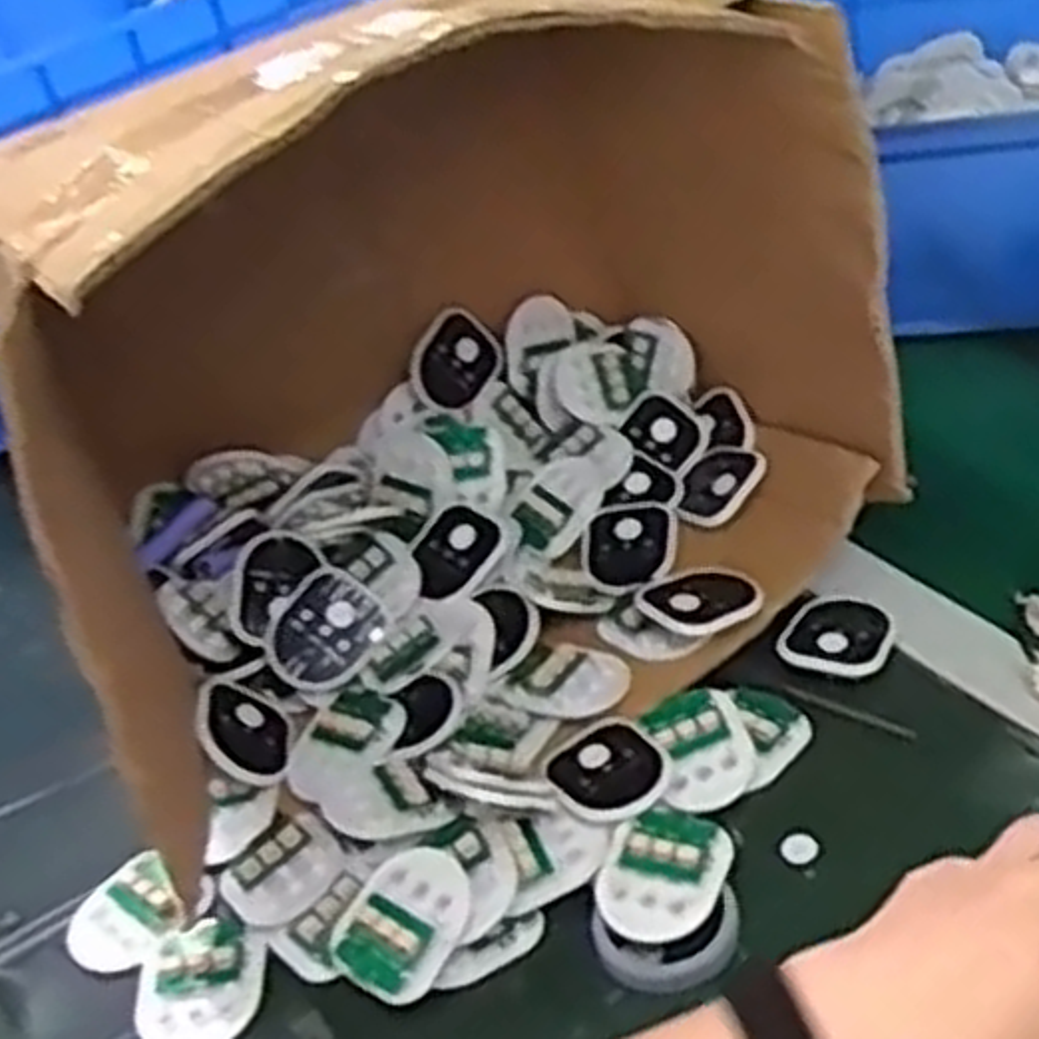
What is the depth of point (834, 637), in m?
0.661
